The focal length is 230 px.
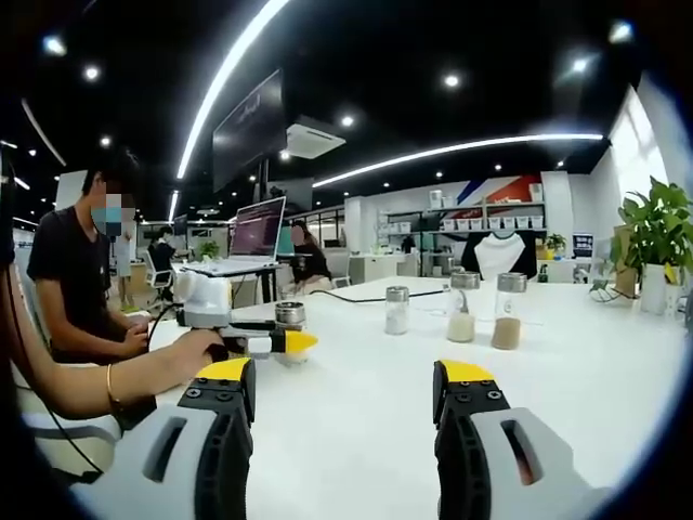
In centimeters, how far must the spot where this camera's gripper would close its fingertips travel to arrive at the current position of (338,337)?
31.4

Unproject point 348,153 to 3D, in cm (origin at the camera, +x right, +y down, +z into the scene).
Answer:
(7.5, -214.3, 423.7)

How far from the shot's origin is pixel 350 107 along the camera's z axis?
2.713 metres

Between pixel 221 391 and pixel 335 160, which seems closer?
pixel 221 391

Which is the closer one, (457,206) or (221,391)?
(221,391)

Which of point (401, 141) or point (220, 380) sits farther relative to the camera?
point (401, 141)

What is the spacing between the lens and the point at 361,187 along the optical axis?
18.492 ft

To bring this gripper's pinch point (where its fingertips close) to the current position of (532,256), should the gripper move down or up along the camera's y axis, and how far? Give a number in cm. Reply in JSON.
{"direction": "up", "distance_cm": 7.3}

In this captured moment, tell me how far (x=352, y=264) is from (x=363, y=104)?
2589mm

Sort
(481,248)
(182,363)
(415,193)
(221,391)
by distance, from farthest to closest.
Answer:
(415,193)
(481,248)
(182,363)
(221,391)

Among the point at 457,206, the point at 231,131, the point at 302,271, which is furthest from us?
the point at 457,206

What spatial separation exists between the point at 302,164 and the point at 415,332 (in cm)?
477.8

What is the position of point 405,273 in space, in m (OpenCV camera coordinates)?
(1.138, 0.254, 4.144)

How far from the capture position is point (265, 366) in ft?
0.988

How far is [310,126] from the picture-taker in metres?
2.727

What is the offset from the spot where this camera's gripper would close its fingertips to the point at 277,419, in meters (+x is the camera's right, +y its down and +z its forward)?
(-0.081, 0.111, 0.060)

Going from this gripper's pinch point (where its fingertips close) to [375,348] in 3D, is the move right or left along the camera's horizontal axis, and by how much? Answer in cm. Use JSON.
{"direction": "right", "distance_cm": 4.2}

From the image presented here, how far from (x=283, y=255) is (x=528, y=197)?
16.567 feet

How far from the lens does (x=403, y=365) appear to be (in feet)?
0.996

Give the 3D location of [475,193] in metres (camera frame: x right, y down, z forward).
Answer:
(3.171, -1.605, 4.679)

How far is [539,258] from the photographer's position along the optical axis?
2.030m

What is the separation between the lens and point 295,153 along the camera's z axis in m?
3.524

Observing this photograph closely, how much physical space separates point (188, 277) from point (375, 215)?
578.4 centimetres

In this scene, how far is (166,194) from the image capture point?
176.58 inches

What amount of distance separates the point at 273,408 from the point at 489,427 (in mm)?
231

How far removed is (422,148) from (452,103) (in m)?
1.561

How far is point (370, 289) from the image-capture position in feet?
2.962
